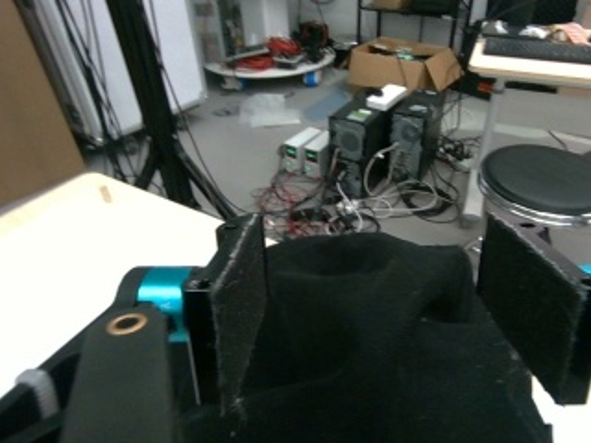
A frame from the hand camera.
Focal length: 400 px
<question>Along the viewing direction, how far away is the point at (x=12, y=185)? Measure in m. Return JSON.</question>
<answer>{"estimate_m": 1.798}</answer>
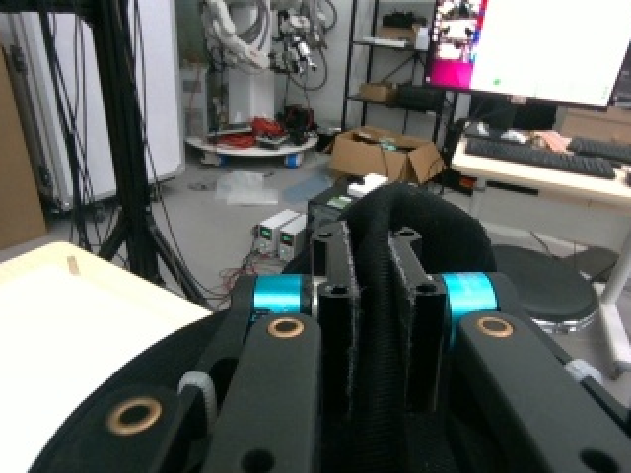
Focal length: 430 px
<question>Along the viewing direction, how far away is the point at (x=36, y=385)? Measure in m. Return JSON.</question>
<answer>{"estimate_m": 0.475}</answer>
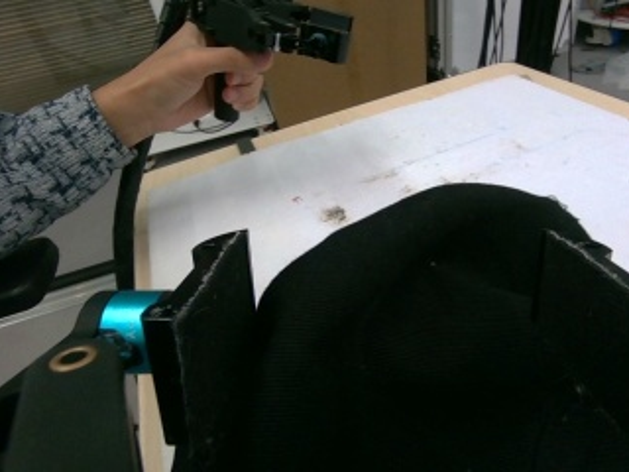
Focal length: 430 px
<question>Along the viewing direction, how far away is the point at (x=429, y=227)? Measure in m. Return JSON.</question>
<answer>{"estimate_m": 0.119}</answer>
